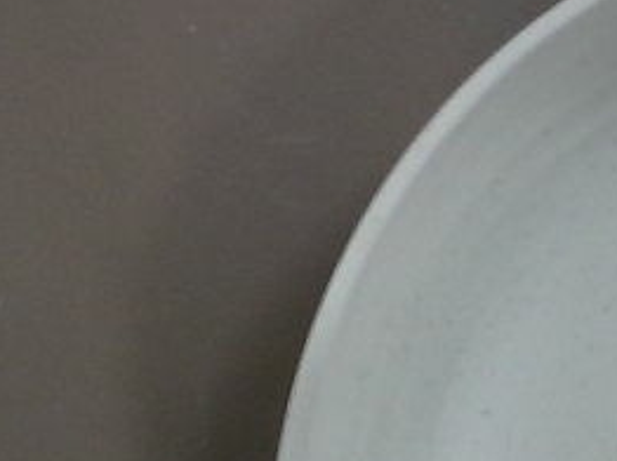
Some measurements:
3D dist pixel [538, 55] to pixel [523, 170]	1.9 centimetres
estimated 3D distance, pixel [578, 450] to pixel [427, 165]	5.6 centimetres
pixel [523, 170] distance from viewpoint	17.2 centimetres
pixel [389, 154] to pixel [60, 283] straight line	5.8 centimetres
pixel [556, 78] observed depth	16.8 centimetres
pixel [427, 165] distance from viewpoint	15.8 centimetres
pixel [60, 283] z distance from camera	17.3 centimetres
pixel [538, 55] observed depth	16.3 centimetres
